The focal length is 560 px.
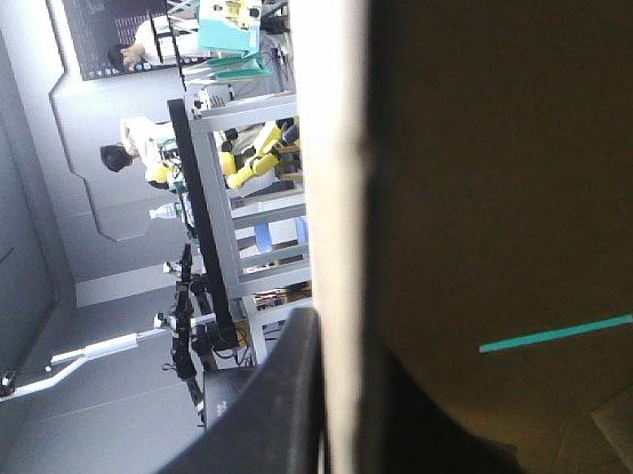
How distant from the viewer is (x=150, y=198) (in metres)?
5.716

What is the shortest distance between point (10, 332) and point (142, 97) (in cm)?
236.5

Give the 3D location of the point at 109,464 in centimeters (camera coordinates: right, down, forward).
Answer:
(-136.6, 149.5, 389.0)

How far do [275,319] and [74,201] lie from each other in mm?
4067

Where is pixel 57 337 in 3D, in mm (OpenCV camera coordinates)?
(-2395, 926, 5386)

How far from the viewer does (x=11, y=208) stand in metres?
5.072

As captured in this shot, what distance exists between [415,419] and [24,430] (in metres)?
4.848

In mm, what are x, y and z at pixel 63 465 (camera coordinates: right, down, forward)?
(-1666, 1502, 3893)

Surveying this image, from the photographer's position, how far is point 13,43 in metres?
5.027

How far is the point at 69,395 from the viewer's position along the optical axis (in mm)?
4560

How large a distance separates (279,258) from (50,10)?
383.1 cm

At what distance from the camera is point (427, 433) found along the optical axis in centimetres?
7.4

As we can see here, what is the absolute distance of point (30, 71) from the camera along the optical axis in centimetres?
511.6

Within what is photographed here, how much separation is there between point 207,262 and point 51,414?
313.5cm

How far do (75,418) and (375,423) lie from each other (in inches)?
188.15

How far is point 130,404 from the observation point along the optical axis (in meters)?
4.440

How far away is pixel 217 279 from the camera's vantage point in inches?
78.81

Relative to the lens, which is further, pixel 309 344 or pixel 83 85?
pixel 83 85

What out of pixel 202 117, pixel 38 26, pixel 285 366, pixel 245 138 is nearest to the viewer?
pixel 285 366

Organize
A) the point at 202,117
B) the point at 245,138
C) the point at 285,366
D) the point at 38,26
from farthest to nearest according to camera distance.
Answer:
the point at 38,26
the point at 245,138
the point at 202,117
the point at 285,366

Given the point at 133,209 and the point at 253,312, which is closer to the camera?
the point at 253,312

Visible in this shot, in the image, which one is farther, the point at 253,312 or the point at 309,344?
the point at 253,312

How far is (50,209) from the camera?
18.060 feet
